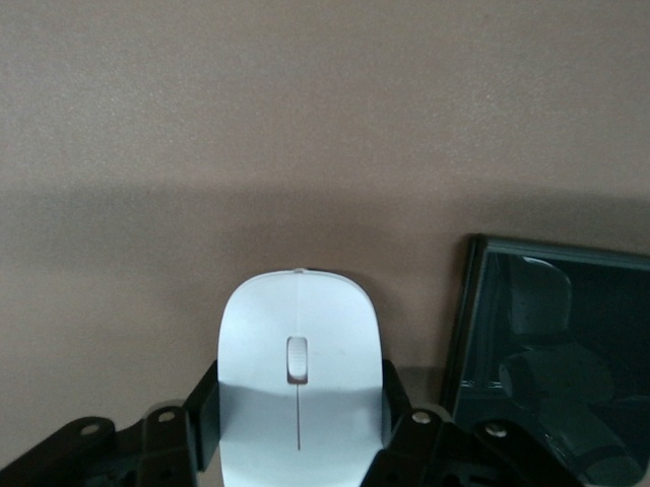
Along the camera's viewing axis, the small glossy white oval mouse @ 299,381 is 0.133 m out.
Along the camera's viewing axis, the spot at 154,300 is 0.148 m out.
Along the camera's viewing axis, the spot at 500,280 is 0.124 m out.
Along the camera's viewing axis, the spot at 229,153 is 0.137 m out.
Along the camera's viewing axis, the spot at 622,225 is 0.135 m out.
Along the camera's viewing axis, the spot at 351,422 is 0.133 m out.
